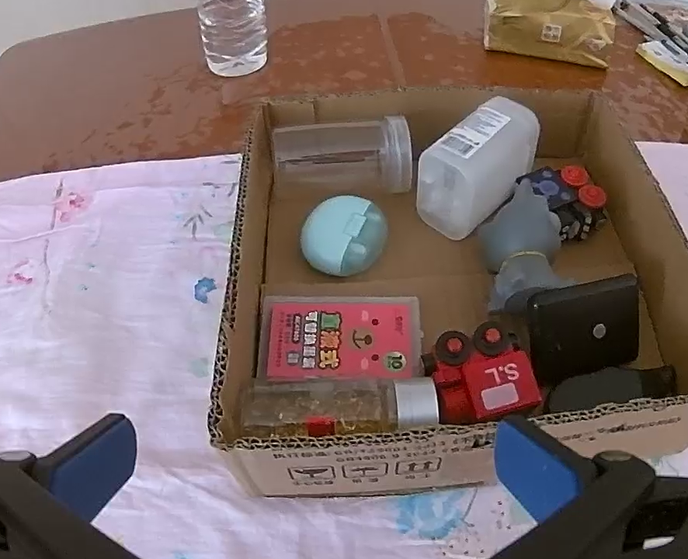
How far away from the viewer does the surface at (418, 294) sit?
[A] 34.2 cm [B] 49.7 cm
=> A
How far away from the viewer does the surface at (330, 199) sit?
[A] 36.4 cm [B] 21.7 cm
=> A
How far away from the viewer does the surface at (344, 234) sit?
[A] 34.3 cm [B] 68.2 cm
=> A
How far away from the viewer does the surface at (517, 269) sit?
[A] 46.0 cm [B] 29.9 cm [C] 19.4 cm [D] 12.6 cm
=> B
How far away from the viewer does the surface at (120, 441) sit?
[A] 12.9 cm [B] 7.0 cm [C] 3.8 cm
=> A
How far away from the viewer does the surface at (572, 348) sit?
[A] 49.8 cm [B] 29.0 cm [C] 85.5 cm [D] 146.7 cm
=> B
